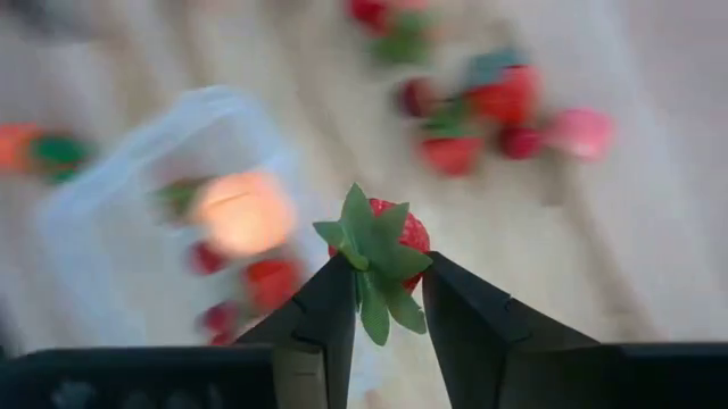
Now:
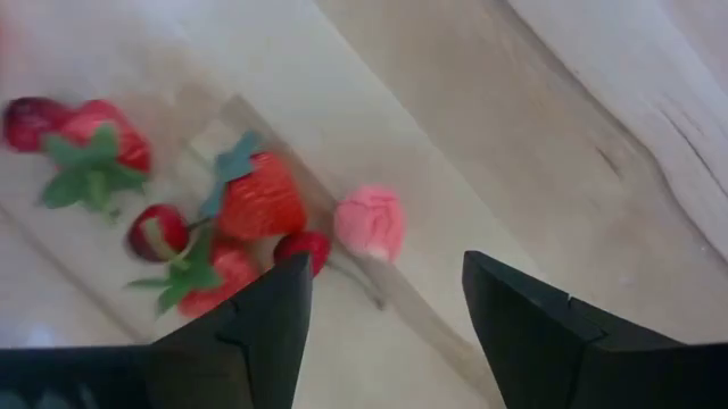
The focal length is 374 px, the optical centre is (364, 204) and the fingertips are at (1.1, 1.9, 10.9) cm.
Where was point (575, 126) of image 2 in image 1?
out of view
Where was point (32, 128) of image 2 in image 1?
[373, 4]
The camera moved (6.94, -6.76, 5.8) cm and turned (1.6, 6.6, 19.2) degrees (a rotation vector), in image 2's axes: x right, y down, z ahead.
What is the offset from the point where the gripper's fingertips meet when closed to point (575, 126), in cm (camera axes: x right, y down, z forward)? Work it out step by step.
Same point in image 1: out of view, so can't triangulate
Depth ≈ 13.9 cm
Right of the camera = (x - centre x) * depth / focal length = (575 - 364) * 13.9 / 374 = 7.8 cm
Down from the camera = (y - centre y) * depth / focal length = (126 - 204) * 13.9 / 374 = -2.9 cm
Offset = (right, down, depth) - fingertips = (7.8, -2.9, 13.9) - (1.1, 1.9, 10.9) = (6.7, -4.8, 3.0) cm
Would closing now pinch that exact spot? no
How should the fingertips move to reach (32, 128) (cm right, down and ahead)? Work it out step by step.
Same point in image 1: (373, 4)
Lens distortion: small
With the camera's turn undone = (373, 4) rotated by (-1.6, -6.6, -19.2) degrees = (266, 30)
Shift in x = 266 - 32 = 234 px
Pixels from centre = 266 - 364 = -98 px
Depth = (focal length * move right - pixels from centre * move ahead) / shift = (374 * 6.94 - (-98) * 5.8) / 234 = (2595.56 - (-568.4)) / 234 = 3163.96 / 234 = 13.5 cm
Right of the camera ≈ -12.2 cm
Down from the camera ≈ -2.8 cm
Offset = (right, down, depth) - fingertips = (-12.2, -2.8, 13.5) - (1.1, 1.9, 10.9) = (-13.3, -4.7, 2.6) cm
Would closing now pinch that exact spot? no
